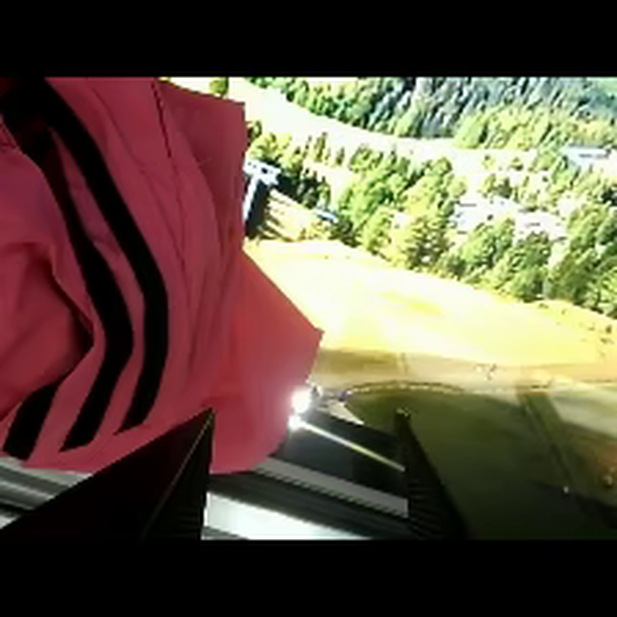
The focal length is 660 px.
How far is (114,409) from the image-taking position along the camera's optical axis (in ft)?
0.814

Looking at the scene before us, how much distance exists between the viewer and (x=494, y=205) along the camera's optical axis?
0.316 m

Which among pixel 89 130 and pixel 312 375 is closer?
pixel 89 130

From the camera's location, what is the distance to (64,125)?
241mm

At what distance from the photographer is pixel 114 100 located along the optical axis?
0.812 feet

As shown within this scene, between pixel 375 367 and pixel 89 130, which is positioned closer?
pixel 89 130

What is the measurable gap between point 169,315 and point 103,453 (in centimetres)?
7.2

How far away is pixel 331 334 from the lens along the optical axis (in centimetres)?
34.5

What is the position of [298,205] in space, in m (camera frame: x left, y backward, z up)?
(-0.005, -0.325, 0.056)

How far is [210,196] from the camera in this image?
0.262m

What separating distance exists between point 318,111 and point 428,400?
6.28 inches

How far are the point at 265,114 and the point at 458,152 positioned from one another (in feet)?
0.303

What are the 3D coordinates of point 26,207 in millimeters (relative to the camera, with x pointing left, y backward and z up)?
(85, -214, 36)

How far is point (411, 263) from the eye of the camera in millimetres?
329

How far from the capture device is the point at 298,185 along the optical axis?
0.322 m

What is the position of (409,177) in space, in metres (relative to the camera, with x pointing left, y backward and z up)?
(-0.057, -0.316, 0.068)

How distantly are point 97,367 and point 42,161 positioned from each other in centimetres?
7.7

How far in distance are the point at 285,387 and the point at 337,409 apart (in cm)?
4.6

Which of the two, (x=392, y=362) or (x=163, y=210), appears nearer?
(x=163, y=210)

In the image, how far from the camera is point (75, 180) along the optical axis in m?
0.239

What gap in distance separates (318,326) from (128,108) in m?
0.146
